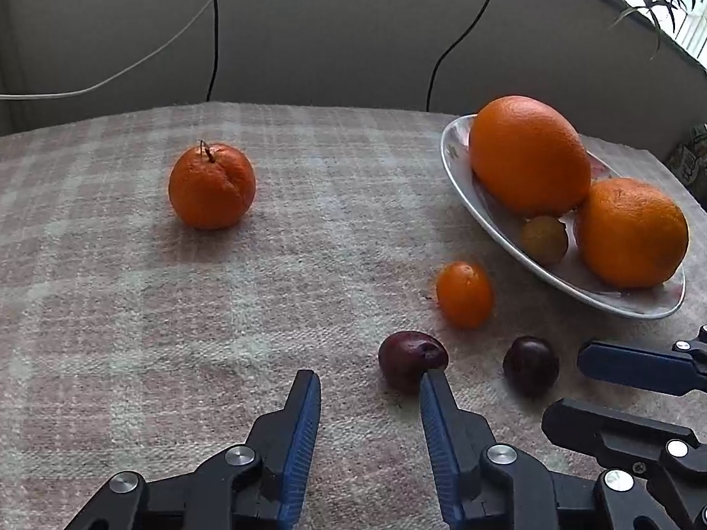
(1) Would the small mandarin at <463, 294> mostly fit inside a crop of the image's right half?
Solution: Yes.
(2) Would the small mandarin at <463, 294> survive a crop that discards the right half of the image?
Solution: No.
